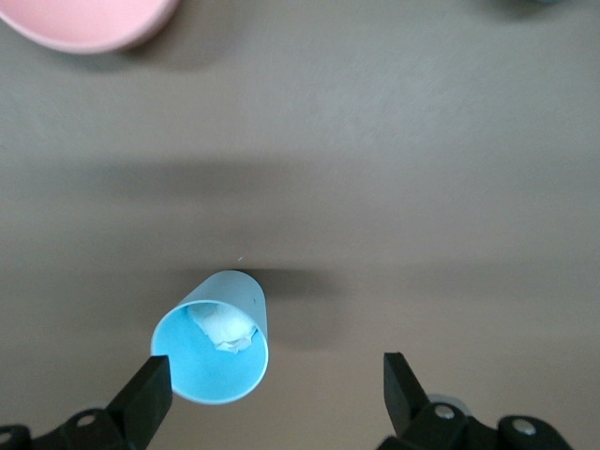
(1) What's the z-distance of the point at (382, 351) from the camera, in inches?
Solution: 12.9
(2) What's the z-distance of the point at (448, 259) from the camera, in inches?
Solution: 12.0
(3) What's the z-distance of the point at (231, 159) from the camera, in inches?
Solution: 11.3
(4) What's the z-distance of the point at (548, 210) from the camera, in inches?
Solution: 11.6
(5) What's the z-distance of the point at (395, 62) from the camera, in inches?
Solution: 10.6
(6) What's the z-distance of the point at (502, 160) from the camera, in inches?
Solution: 11.3
